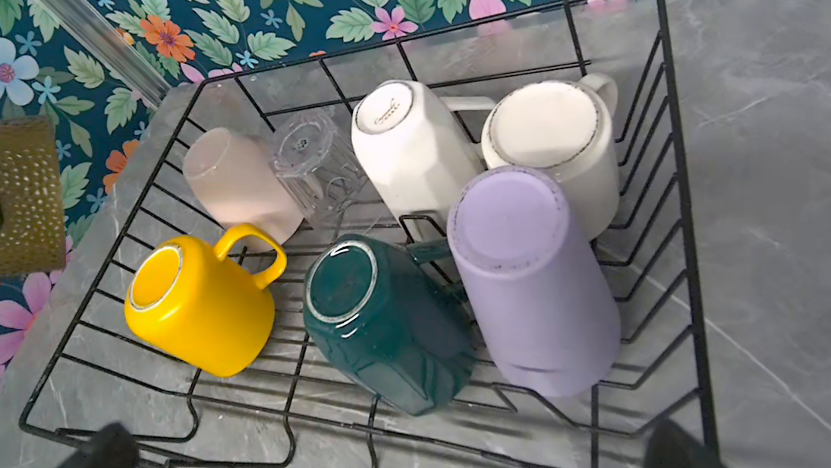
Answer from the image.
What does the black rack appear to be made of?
Metal wire
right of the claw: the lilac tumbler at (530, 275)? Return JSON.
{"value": true}
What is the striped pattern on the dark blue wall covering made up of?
The wall covering isn't striped; it has a pattern of flowers and leaves.
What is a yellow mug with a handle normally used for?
It is normally used for drinking hot drinks such as tea or coffee.
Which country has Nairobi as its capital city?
Nairobi is the capital city of Kenya.
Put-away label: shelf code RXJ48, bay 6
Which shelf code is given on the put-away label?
The shelf code on the label is RXJ48.
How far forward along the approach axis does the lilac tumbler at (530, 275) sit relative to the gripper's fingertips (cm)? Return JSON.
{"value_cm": 12.5}
